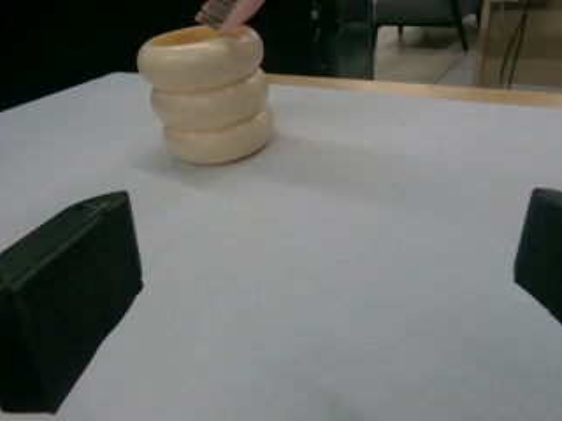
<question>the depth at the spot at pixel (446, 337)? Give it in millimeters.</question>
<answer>166 millimeters</answer>
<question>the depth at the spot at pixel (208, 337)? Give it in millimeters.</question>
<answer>188 millimeters</answer>
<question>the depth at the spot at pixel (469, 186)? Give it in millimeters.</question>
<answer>256 millimeters</answer>
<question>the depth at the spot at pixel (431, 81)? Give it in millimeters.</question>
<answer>2481 millimeters</answer>
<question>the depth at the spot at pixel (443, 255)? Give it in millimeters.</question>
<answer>208 millimeters</answer>
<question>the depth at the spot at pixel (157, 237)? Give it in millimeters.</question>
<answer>263 millimeters</answer>
